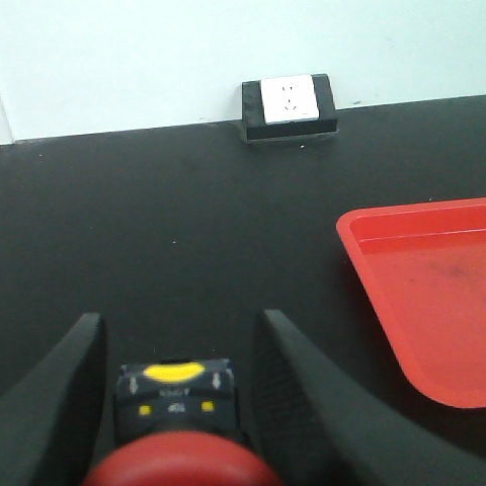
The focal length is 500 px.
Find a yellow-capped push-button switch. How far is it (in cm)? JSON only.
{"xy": [183, 372], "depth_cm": 10.5}
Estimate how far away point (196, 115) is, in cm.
90.5
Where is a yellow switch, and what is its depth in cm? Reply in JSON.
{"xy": [208, 405], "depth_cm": 9.7}
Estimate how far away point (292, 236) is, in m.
0.607
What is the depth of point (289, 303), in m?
0.513
